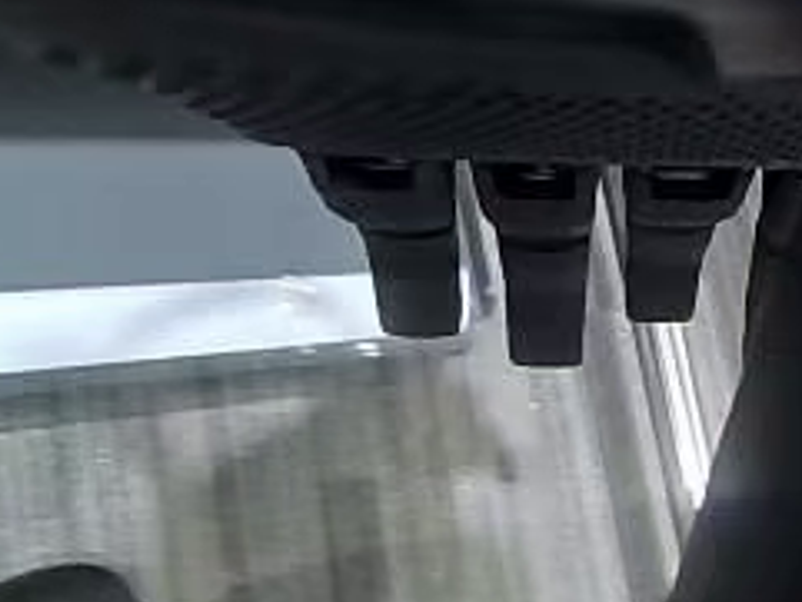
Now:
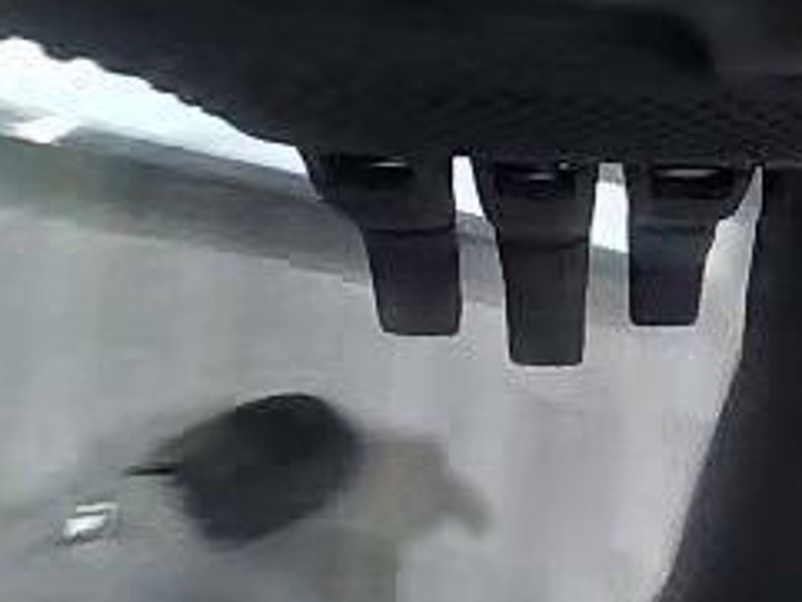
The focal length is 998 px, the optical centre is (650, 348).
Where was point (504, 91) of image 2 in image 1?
on the gripper
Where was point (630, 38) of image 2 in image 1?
on the gripper
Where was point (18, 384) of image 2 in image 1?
out of view
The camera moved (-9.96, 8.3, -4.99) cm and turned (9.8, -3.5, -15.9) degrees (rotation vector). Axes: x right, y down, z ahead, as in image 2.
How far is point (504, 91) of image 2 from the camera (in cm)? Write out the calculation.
In image 1: it moves with the camera, so can't triangulate
Depth by eye: about 7.5 cm
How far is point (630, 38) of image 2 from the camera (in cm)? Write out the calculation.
In image 1: it moves with the camera, so can't triangulate
Depth by eye: about 6.6 cm
